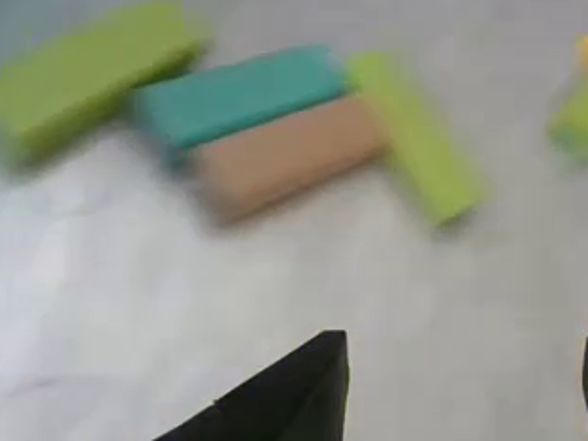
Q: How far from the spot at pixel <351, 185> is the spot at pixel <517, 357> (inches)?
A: around 3.7 inches
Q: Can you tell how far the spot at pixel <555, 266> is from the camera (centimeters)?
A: around 25.8 centimeters
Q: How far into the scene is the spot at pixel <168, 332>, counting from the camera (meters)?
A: around 0.193 meters
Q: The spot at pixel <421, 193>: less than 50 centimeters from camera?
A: yep
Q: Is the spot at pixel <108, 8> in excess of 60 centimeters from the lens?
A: nope
